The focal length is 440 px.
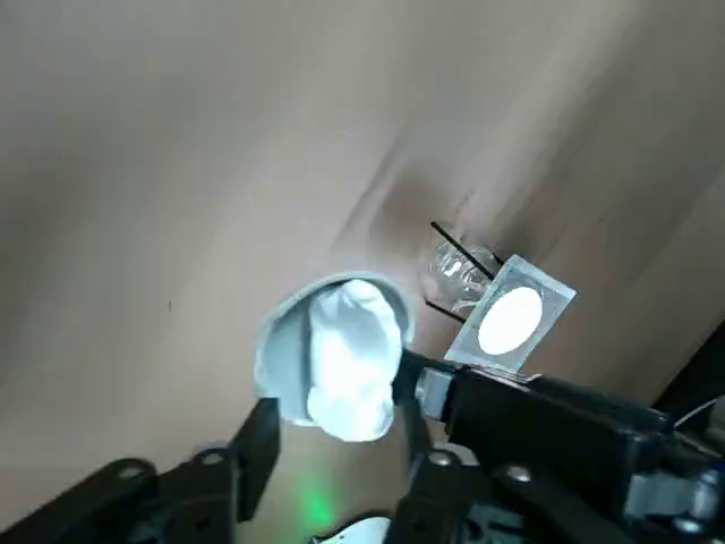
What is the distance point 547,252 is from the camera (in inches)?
23.95

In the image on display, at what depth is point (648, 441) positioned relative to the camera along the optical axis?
0.153 metres

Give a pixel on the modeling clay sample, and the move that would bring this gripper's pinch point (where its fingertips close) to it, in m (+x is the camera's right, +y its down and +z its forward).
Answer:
(352, 358), offset (0.004, -0.018, 0.021)

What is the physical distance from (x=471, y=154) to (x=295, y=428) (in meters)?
0.407

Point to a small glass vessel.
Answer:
[454,273]

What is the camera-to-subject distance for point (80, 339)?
0.404 meters

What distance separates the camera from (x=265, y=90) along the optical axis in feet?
1.227

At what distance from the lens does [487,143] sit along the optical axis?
0.490 metres

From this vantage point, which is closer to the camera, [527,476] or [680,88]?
[527,476]

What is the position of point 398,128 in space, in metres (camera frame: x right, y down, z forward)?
(0.034, -0.150, 0.439)

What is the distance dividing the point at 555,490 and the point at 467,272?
432 millimetres

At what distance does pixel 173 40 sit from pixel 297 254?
213 millimetres

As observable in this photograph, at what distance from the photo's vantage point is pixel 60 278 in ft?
1.227

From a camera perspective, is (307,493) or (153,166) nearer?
(153,166)

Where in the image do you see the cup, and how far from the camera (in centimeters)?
[278,329], 18.8 centimeters

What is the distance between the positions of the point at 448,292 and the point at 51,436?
0.449 metres

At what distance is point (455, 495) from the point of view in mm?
92

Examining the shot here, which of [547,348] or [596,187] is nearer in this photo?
[596,187]

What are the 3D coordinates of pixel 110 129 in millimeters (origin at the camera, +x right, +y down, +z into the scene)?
(-199, -116, 341)

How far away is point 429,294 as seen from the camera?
1.806ft
